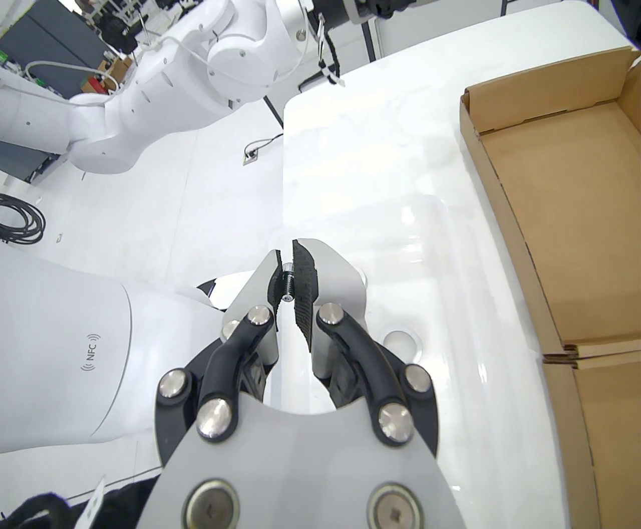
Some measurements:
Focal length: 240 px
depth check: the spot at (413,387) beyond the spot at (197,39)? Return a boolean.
false
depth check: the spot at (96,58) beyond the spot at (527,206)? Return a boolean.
true
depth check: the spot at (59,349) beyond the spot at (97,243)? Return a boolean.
false
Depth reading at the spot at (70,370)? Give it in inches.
9.1
